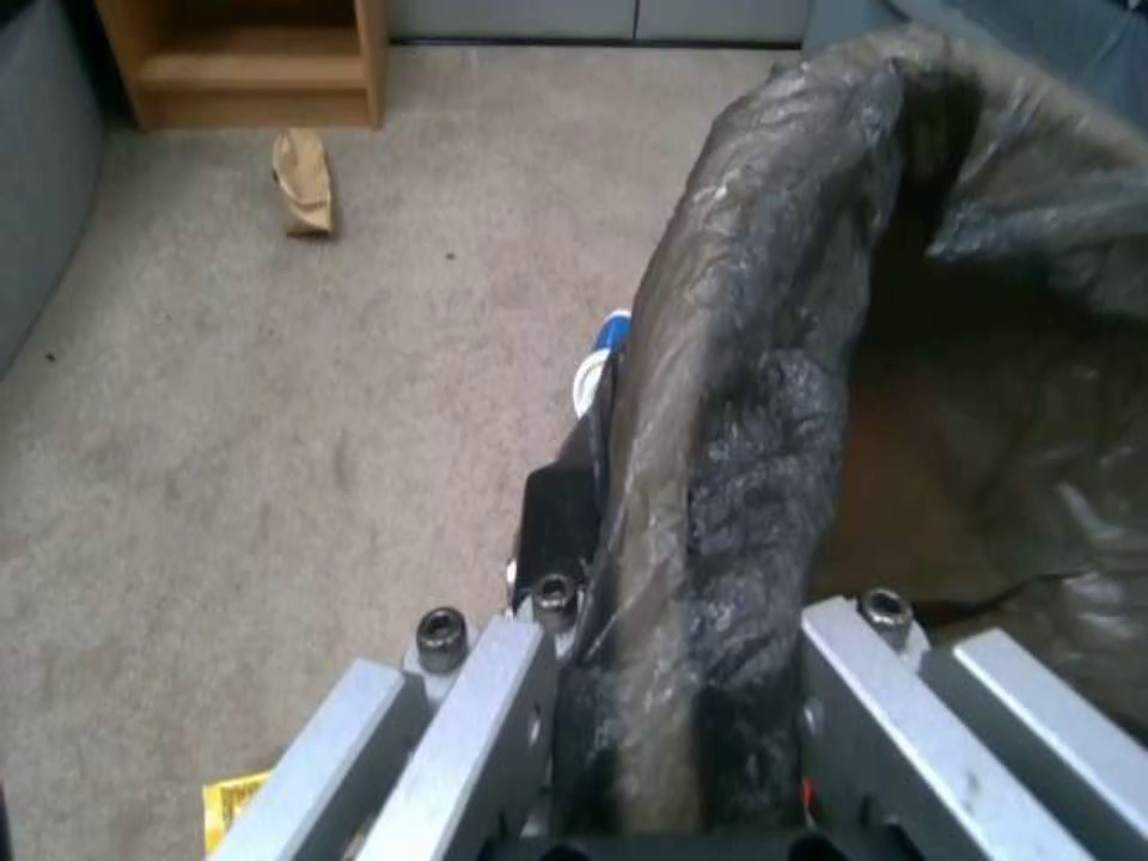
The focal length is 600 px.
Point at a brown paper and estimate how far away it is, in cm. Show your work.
Location: (300, 153)
Edge pixels: (278, 186), (329, 178)
Apparent size = √((329 − 278)² + (186 − 178)²) = 52 px
Actual size ≈ 7.7 cm
Depth = focal length × actual size ÷ apparent size = 600 × 7.7 ÷ 52 = 88.8 cm
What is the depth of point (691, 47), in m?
1.541
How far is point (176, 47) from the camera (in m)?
1.106
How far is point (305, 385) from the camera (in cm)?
76.7
